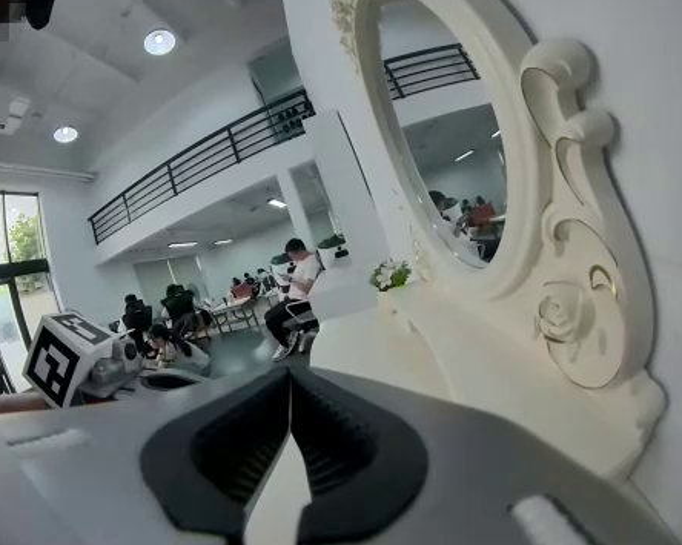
Query: Could you estimate how far the balcony railing at 197,168 is from the camera in feet? Digits only.
Result: 11.6
Query: How far is the spot at 341,186 from me, looking through this camera in feet? Digits only.
Result: 4.9
Query: Which one is deeper in the image, the spot at 194,223 or the spot at 350,175?
Result: spot at 194,223
Query: Estimate, in the real 3D scene, the distance from the balcony railing at 197,168 to the spot at 280,100. I need it in feet. Digits only.
Result: 6.6
